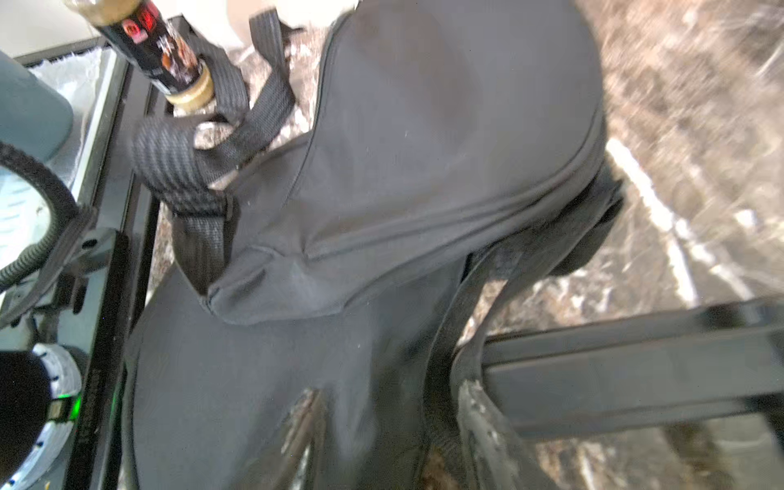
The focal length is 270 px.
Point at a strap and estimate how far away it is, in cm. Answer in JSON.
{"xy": [586, 211], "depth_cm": 13.0}
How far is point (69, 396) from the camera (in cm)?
14.2
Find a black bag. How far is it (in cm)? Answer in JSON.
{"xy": [445, 182], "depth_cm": 14.0}
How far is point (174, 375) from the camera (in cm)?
13.3
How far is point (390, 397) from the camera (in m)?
0.127
